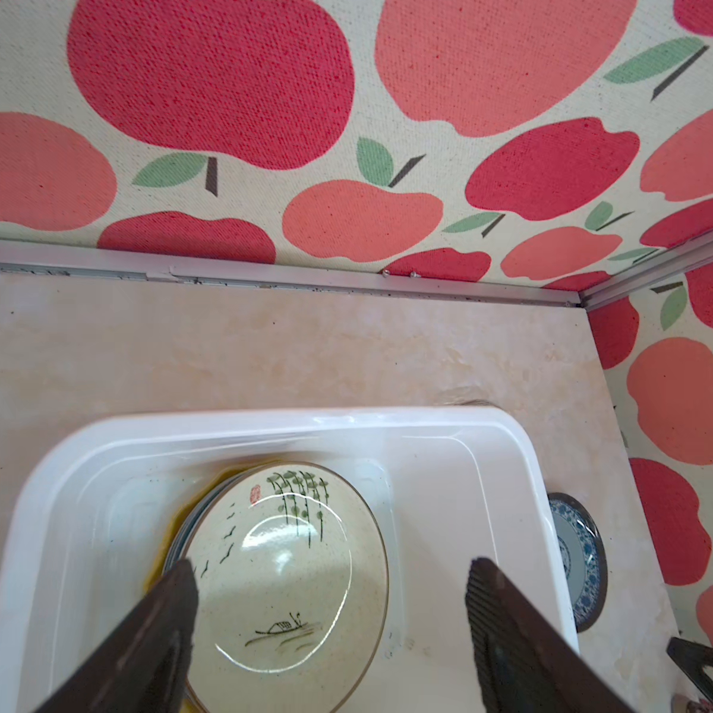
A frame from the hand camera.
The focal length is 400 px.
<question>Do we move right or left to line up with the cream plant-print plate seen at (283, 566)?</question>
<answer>left</answer>
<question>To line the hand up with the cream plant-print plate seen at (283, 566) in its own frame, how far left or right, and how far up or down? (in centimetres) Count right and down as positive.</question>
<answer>[-4, 21]</answer>
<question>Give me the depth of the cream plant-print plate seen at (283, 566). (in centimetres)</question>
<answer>33</answer>
